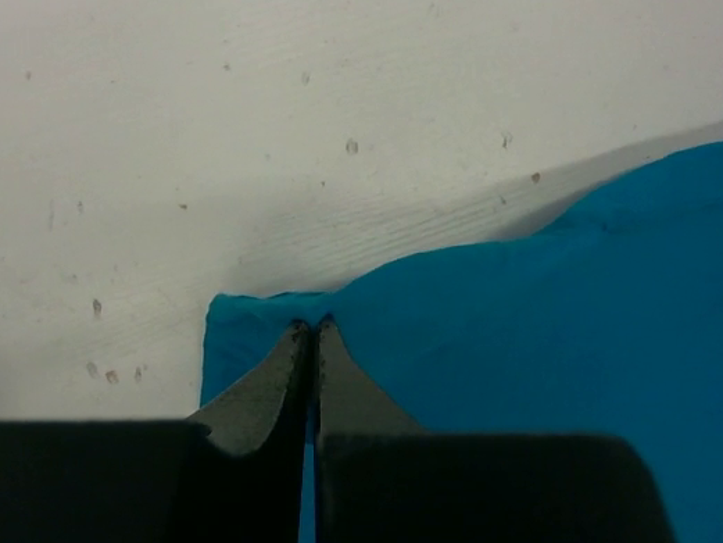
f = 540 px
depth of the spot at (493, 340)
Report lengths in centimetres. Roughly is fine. approx. 30 cm
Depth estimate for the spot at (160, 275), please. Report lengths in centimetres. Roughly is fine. approx. 28 cm
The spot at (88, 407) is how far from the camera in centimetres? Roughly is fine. approx. 28 cm
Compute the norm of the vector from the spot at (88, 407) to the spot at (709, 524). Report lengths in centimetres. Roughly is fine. approx. 35 cm
